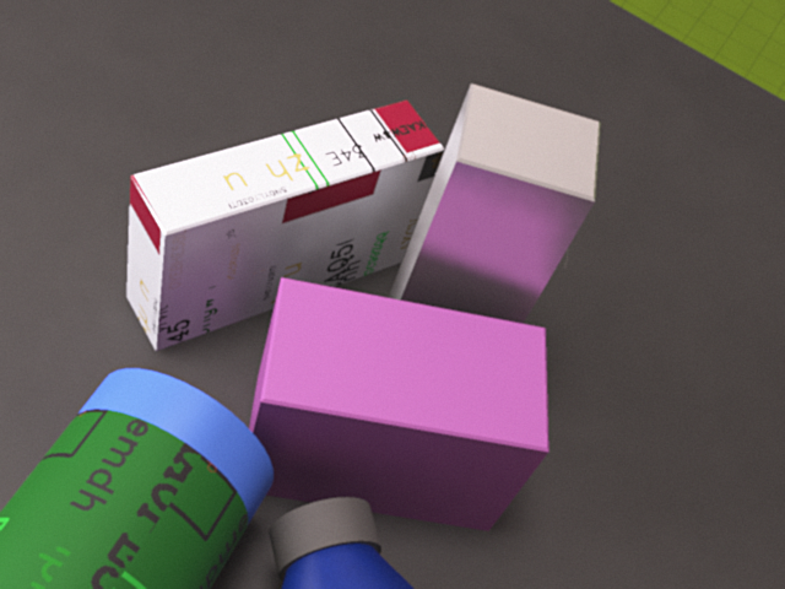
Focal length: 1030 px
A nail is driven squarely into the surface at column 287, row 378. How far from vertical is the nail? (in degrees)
0 degrees

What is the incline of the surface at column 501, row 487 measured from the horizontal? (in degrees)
90 degrees

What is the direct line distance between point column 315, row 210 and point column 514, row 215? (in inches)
2.8 inches

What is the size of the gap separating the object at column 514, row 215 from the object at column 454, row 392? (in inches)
0.3 inches

